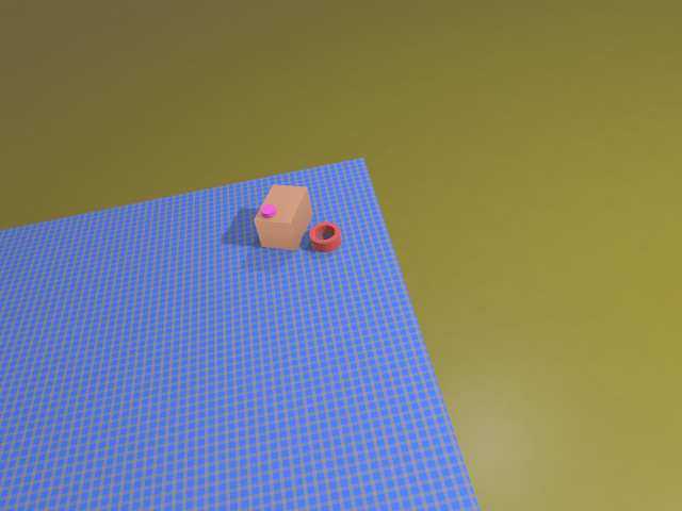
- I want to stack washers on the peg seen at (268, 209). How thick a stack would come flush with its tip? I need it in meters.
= 0.009
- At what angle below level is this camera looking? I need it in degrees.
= 44
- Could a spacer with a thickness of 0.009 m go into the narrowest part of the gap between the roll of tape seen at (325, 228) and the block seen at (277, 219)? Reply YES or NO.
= YES.
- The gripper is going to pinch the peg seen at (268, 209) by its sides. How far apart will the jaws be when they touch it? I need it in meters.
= 0.022
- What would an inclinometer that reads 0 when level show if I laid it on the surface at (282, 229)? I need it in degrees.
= 90
